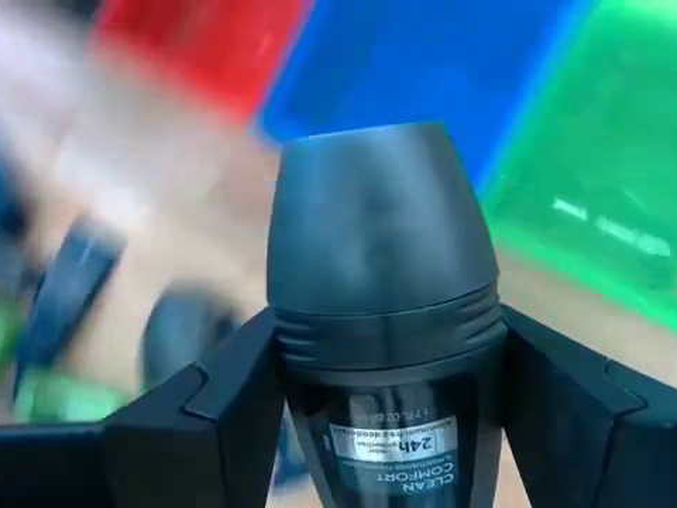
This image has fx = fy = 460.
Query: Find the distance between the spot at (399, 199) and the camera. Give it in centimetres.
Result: The spot at (399, 199) sits about 8.1 centimetres away.
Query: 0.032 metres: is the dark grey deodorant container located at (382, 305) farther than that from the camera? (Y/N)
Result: Y
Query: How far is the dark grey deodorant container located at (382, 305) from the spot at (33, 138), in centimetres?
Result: That's roughly 37.2 centimetres.
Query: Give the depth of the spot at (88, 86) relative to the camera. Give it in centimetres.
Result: Estimated at 33.4 centimetres.
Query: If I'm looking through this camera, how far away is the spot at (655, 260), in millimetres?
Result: Its depth is about 223 millimetres.
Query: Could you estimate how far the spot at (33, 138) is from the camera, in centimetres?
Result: It's roughly 34.9 centimetres from the lens.
